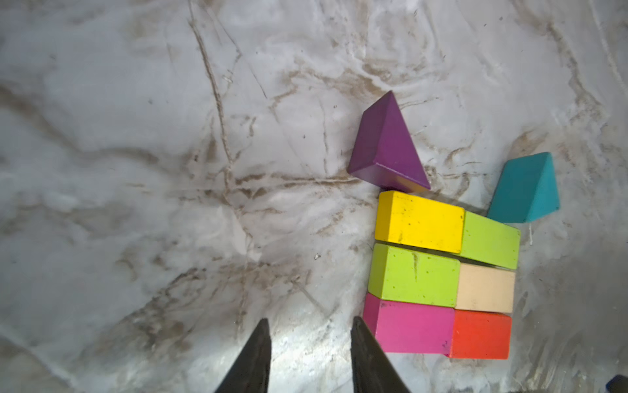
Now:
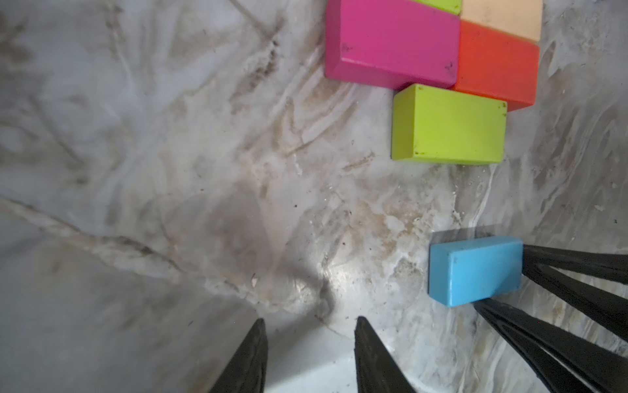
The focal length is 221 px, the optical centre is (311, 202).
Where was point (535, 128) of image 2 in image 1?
[512, 357]
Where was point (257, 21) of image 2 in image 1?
[323, 310]
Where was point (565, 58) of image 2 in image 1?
[536, 302]
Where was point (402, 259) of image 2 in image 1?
out of view
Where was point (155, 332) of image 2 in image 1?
out of view
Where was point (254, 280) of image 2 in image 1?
out of view
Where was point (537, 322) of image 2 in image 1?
moved
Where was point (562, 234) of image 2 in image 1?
out of view
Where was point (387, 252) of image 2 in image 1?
out of view
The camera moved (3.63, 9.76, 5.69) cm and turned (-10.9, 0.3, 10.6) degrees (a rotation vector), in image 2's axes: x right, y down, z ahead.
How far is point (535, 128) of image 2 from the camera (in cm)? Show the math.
In image 1: (512, 357)
Lens distortion: small, but non-square pixels can throw off triangulation
Estimated depth ≈ 14.6 cm
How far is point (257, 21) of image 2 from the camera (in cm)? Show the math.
In image 1: (323, 310)
Lens distortion: small, but non-square pixels can throw off triangulation
Estimated depth ≈ 8.6 cm
